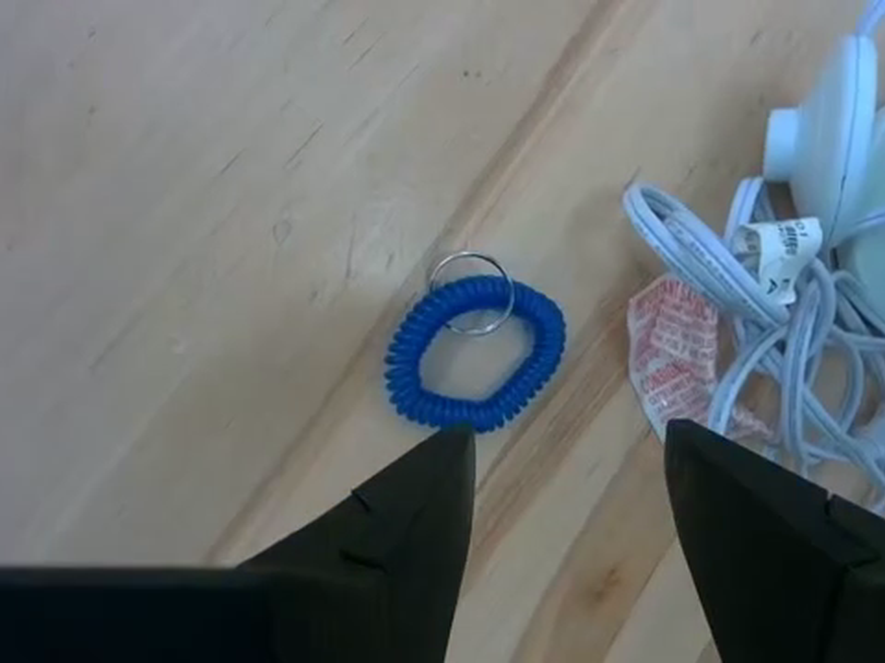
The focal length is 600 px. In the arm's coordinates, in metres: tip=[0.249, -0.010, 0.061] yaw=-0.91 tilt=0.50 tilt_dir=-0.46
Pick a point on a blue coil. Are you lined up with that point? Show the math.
Blue coil: at (476, 293)
Spot straight below the gripper: (446, 371)
Gap right in the image ≈ 0.007 m
Gap up in the image ≈ 0.024 m
Image right, in the arm's axes = (cos(yaw), sin(yaw)) = (cos(-0.91), sin(-0.91)) = (0.614, -0.790)
Image up, in the arm's axes = (-sin(yaw), cos(yaw)) = (0.790, 0.614)
Move = gap right × image right + gap up × image up = 0.007 × (0.614, -0.790) + 0.024 × (0.790, 0.614) = (0.023, 0.009) m
New position = tip + move = (0.249, -0.010) + (0.023, 0.009) = (0.272, -0.001) m
Distance to move = √(0.023² + 0.009²) = 0.025 m
Lined up (within 0.02 m)? 0.025 ≥ 0.02, so no
